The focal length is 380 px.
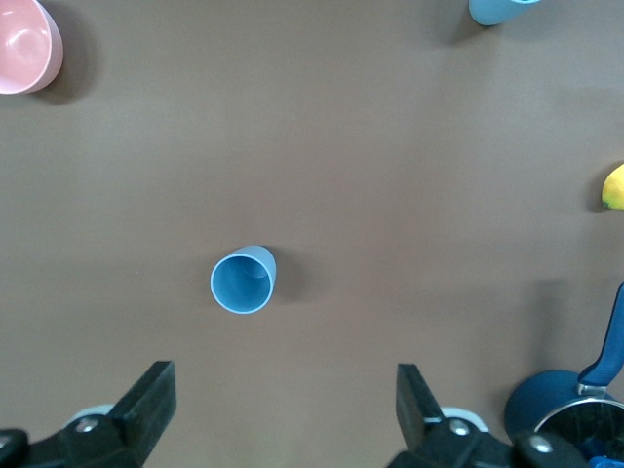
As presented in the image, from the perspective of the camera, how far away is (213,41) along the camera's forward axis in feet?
1.683

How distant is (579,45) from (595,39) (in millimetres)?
20

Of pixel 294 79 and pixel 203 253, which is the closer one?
pixel 294 79

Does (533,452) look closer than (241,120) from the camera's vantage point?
Yes

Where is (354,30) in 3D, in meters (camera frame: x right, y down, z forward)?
(0.054, -0.275, 0.503)

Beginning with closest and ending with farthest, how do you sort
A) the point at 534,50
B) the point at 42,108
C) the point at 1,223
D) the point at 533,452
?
the point at 533,452 < the point at 534,50 < the point at 42,108 < the point at 1,223

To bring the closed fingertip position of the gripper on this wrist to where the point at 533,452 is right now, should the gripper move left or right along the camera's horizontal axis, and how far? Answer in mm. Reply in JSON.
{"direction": "right", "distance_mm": 65}

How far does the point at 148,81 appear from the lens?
0.526m

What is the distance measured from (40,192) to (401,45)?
0.566 meters

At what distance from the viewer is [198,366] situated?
23.89 inches

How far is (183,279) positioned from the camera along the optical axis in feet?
1.902

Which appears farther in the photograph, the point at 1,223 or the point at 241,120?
the point at 1,223

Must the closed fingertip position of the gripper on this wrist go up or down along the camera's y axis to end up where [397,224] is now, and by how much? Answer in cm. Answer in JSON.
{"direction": "up", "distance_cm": 7.5}

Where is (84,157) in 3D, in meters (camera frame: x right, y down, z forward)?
(-0.339, -0.115, 0.551)

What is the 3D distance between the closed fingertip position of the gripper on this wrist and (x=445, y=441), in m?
0.080

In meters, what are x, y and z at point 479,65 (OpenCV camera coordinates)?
(0.222, -0.229, 0.504)

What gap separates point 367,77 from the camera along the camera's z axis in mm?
513

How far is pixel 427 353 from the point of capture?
586 mm

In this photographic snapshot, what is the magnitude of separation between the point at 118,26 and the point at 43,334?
1.608 ft

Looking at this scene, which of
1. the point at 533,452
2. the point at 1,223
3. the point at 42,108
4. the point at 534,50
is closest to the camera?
the point at 533,452

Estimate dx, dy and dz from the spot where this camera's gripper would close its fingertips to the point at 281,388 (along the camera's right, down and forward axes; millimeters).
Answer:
(-43, 188, 444)

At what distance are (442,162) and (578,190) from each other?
199 millimetres

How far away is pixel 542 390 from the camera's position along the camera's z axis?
1.808ft

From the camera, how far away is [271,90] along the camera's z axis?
522 millimetres

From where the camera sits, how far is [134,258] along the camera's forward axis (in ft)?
1.893

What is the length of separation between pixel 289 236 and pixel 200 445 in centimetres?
39.5

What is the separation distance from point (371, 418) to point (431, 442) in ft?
1.878
